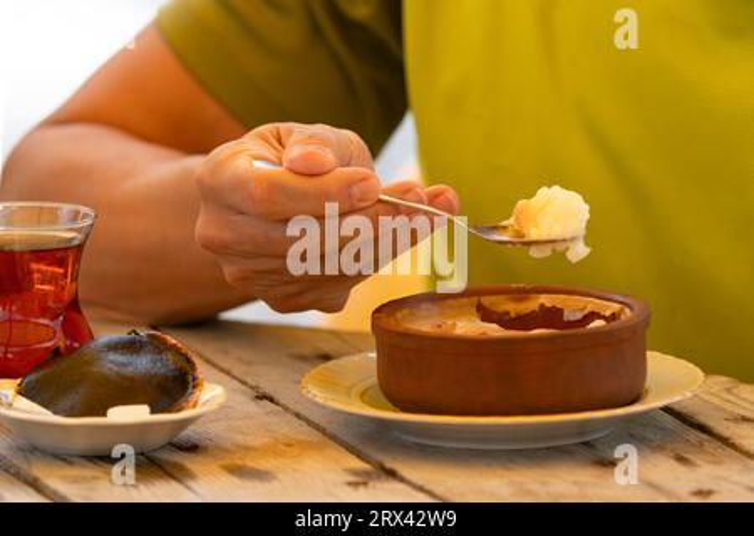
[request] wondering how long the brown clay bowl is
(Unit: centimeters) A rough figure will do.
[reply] 10
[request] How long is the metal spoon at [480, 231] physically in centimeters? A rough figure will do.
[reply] 14
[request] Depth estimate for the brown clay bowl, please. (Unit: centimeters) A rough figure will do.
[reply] 85
